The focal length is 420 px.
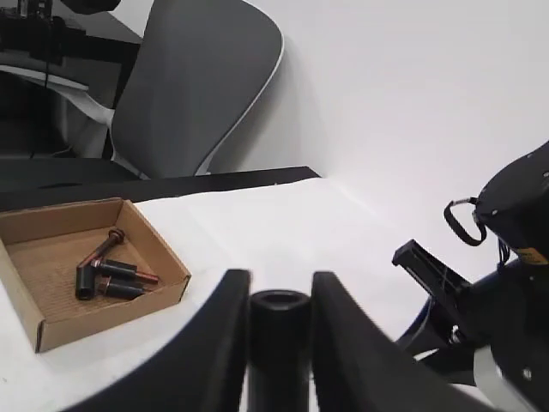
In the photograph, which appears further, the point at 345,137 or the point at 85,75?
the point at 85,75

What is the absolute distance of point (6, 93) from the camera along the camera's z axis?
84.43 inches

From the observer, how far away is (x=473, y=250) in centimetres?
73.4

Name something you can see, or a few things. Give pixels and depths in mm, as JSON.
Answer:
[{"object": "black sleeve", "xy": [280, 343], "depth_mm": 103}]

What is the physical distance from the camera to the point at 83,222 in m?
0.521

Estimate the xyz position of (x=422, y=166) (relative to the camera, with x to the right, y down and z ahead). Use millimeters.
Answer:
(272, -40, 787)

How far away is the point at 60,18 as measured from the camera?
1.215m

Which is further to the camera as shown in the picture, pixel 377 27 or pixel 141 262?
pixel 377 27

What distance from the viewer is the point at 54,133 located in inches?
79.49

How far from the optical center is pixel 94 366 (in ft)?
1.253

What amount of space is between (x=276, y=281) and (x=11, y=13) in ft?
3.502

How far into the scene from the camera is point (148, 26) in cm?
120.8

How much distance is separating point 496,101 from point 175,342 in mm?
733

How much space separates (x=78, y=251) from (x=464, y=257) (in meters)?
0.613

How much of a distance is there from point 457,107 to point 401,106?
0.105 m

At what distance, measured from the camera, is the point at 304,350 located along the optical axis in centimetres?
10.6

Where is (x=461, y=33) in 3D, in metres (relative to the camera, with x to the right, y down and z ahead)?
(0.311, -0.259, 0.714)

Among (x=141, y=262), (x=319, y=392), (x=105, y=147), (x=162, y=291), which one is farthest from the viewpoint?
(x=105, y=147)
